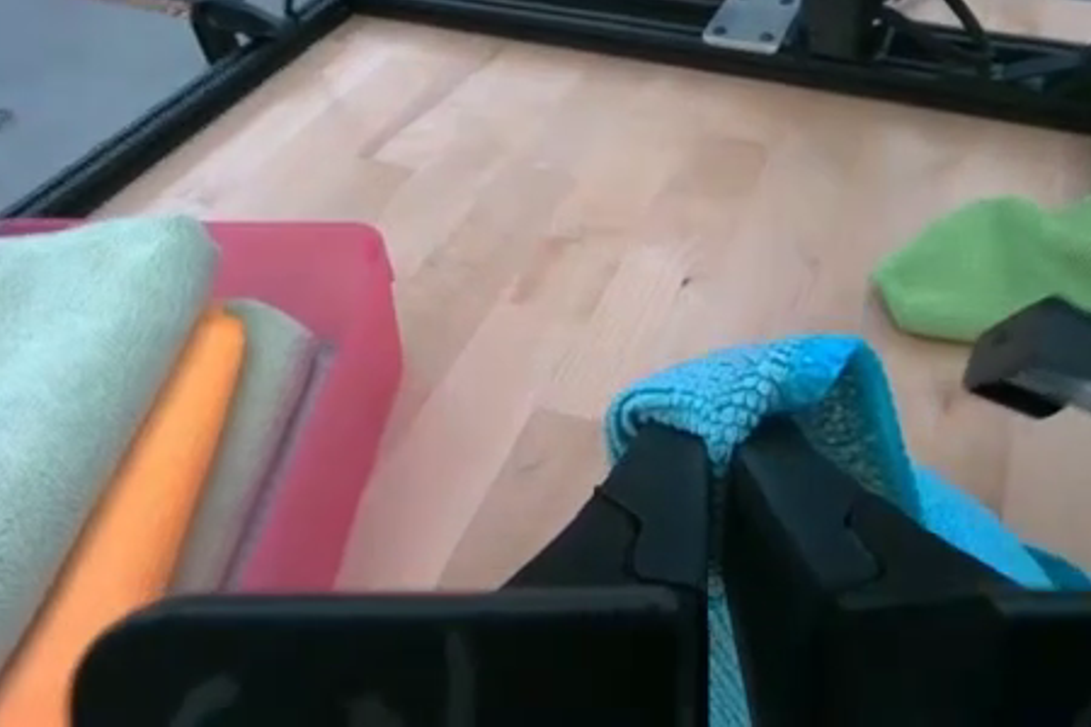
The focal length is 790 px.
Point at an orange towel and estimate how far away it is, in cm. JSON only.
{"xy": [115, 573], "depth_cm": 22.1}
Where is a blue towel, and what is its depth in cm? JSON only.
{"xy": [752, 391], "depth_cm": 9.7}
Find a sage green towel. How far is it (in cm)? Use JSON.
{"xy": [35, 364], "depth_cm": 23.9}
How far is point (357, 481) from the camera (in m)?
0.30
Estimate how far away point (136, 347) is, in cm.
25.0
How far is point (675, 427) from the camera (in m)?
0.09
